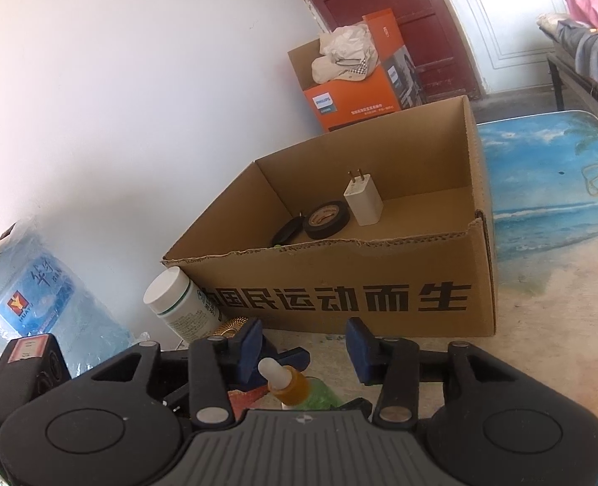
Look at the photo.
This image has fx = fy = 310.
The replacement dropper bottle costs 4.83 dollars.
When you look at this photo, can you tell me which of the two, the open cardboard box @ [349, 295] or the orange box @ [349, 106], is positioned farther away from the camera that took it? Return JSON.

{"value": "orange box"}

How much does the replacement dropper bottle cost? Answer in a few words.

4.83 dollars

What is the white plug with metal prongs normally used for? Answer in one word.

Charging

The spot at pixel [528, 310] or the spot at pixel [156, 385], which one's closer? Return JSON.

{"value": "spot at pixel [156, 385]"}

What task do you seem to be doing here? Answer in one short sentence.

I seem to be picking up small items from a table, perhaps to put them in a box.

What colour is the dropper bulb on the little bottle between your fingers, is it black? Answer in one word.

White

